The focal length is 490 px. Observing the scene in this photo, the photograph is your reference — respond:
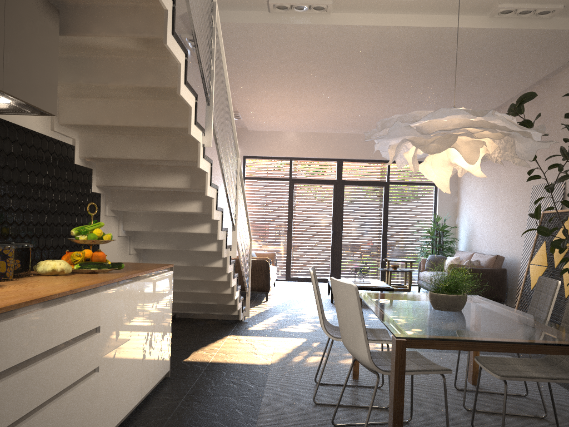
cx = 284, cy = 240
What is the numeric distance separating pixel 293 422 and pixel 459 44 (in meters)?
4.77

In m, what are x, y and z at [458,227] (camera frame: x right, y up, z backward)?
(3.95, 0.31, -11.19)

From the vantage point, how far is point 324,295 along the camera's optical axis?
9.22 metres

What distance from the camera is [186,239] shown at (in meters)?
4.62

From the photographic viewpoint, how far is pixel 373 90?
7705 mm

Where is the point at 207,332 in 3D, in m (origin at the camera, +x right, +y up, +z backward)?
(-0.87, -1.04, -5.58)

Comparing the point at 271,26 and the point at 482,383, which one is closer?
the point at 482,383

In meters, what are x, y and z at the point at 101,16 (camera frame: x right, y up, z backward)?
(-0.95, 1.16, -2.54)

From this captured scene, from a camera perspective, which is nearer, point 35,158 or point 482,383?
point 35,158

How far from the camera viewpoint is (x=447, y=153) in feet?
9.68

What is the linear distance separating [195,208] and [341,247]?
7.80 metres

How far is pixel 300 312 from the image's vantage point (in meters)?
7.16

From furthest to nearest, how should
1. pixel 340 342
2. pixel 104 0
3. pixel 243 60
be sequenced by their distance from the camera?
pixel 243 60 → pixel 340 342 → pixel 104 0

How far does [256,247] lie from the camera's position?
38.4ft

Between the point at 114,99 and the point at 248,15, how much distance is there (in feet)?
9.10

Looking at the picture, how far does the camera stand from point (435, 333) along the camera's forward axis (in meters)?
2.37

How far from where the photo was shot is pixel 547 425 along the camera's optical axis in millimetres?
3123

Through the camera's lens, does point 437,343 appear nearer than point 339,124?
Yes

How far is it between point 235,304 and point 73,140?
2931 millimetres

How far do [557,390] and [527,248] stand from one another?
13.4ft

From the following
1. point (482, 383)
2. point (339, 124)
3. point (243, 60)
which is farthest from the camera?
point (339, 124)

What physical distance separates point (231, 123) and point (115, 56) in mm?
1622

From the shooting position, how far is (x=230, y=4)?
520 cm
